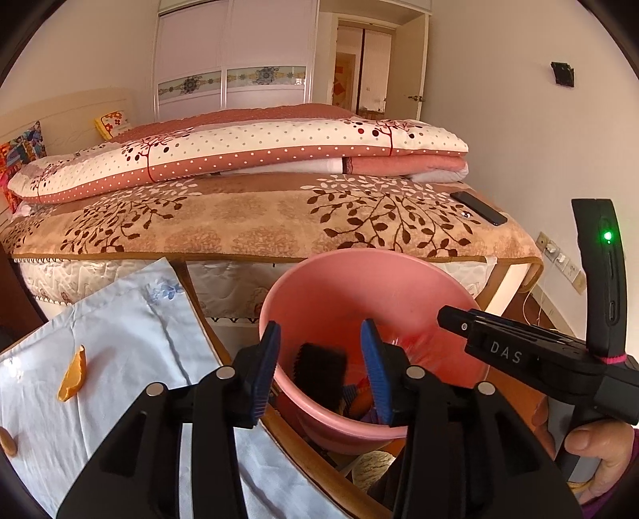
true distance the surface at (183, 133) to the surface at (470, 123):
76.4 in
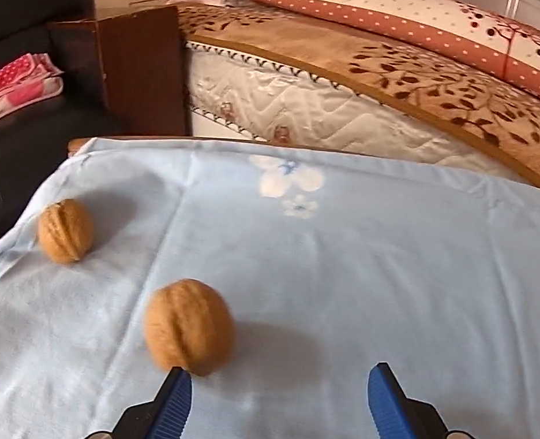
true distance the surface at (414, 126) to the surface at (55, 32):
36.5 in
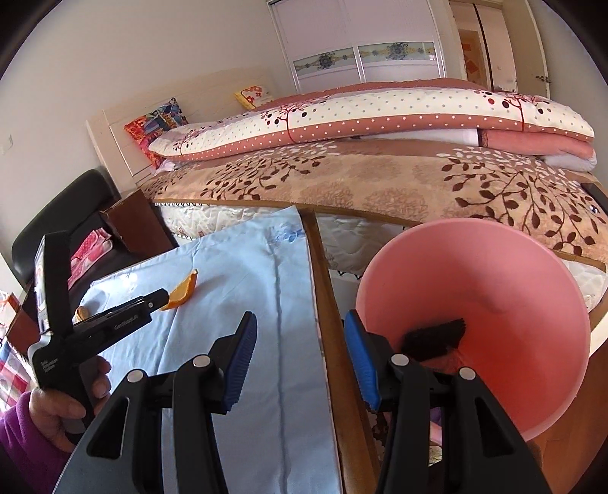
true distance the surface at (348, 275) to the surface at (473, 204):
11.8 in
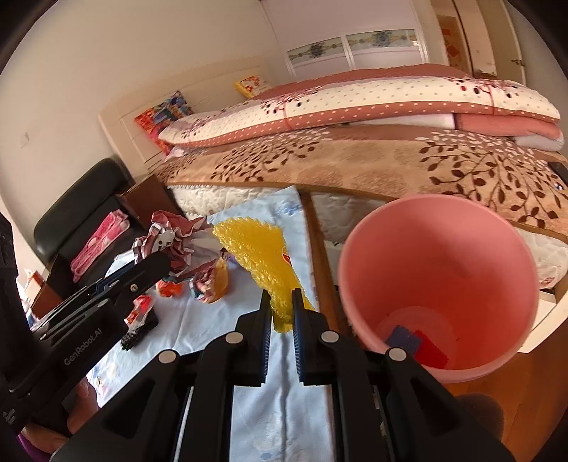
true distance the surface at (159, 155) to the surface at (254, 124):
37.9 in
